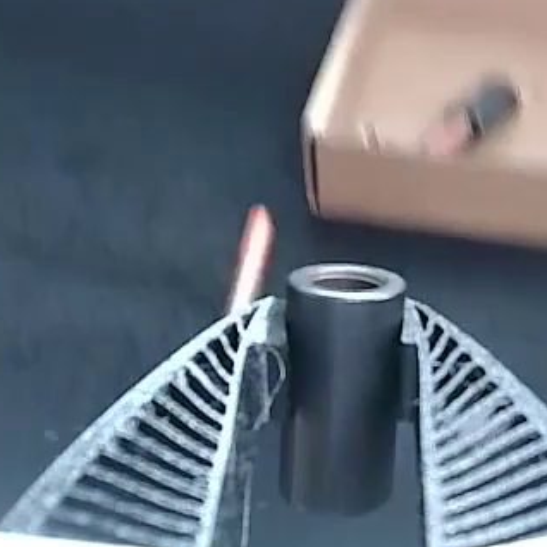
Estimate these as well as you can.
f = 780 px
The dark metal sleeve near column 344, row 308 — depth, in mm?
I'd say 121 mm.
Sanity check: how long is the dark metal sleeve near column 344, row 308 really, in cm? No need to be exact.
Around 4 cm, longest side.
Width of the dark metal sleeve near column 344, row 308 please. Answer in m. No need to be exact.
Something like 0.02 m.
